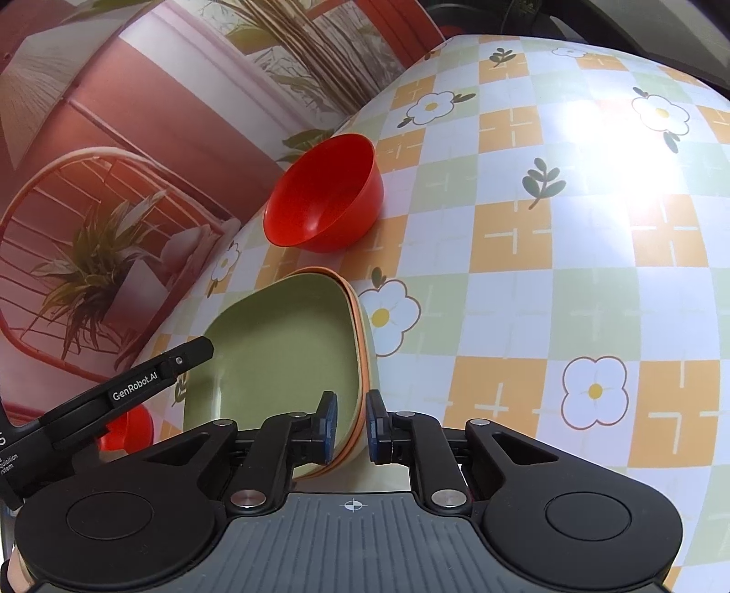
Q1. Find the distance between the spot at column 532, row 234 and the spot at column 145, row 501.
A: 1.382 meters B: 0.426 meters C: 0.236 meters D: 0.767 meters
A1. C: 0.236 meters

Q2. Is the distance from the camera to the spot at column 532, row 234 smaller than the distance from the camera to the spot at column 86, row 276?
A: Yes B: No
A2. A: Yes

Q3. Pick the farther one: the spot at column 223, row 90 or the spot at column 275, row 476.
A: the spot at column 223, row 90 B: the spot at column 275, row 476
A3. A: the spot at column 223, row 90

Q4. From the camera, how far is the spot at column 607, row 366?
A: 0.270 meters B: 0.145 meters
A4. B: 0.145 meters

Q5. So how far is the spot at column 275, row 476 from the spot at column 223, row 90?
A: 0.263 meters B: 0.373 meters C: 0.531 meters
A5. C: 0.531 meters

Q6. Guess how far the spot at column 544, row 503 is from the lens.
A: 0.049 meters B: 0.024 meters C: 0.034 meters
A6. A: 0.049 meters

